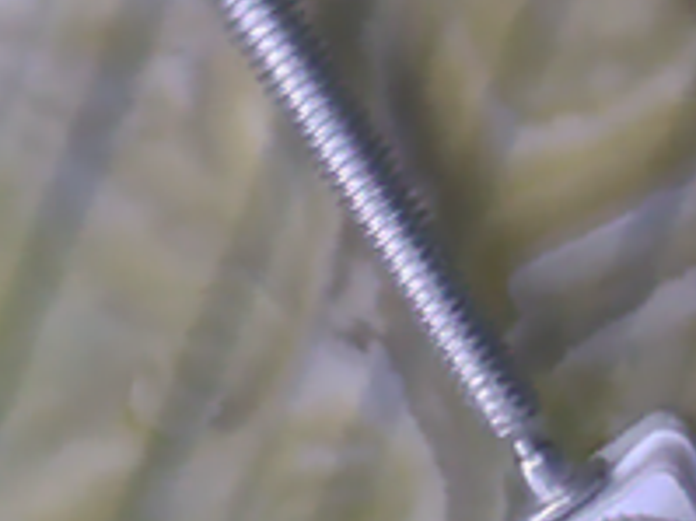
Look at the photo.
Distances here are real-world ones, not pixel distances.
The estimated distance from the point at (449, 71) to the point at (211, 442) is 95 mm.
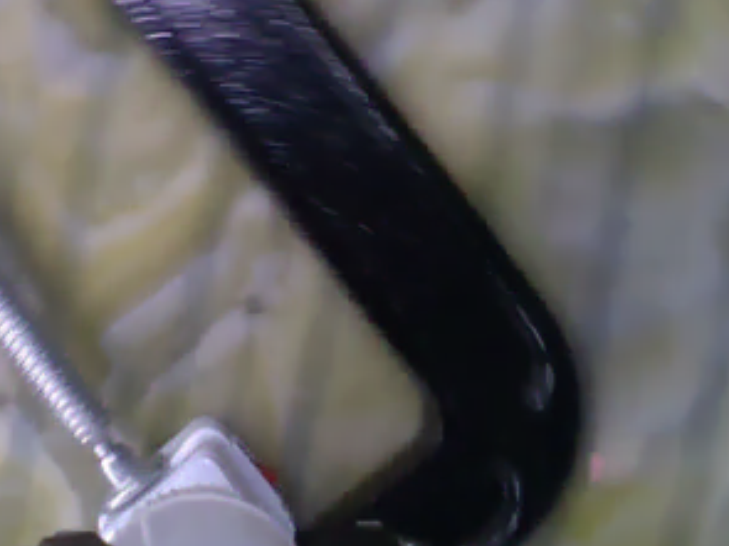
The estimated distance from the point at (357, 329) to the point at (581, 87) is 100 mm.
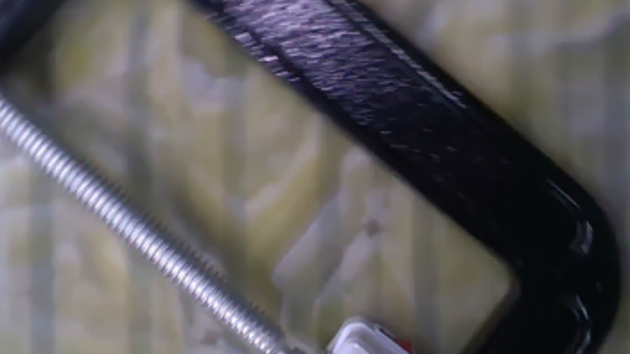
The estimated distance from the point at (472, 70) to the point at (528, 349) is 115 mm.
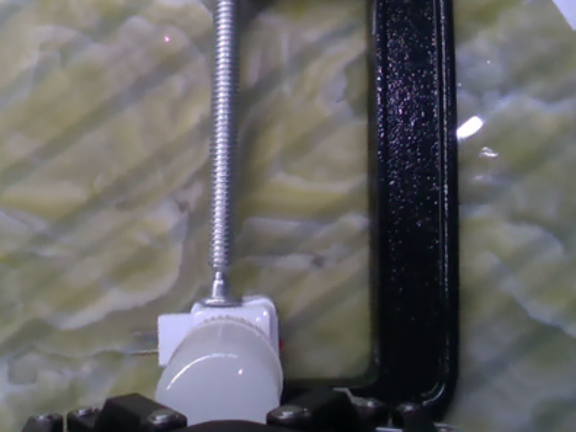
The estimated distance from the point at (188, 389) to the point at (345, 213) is 172 mm.
